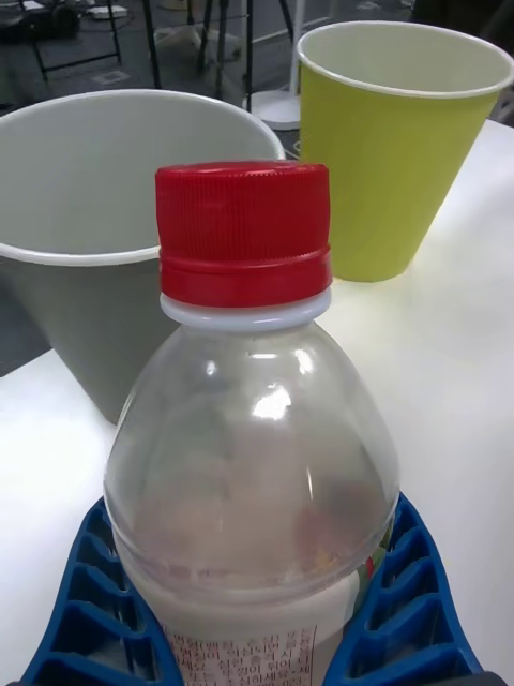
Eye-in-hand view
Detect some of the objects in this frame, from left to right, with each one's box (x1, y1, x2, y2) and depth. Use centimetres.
- gray paper cup: [0, 90, 284, 422], 38.2 cm
- yellow-green paper cup: [298, 21, 514, 281], 35.4 cm

